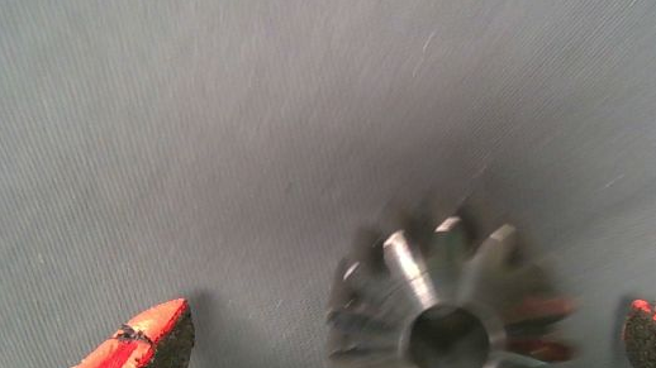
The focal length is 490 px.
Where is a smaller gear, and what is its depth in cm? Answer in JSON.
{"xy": [450, 276], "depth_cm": 7.7}
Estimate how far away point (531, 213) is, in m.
0.099
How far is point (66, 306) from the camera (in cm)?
10.7
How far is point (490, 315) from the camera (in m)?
0.078
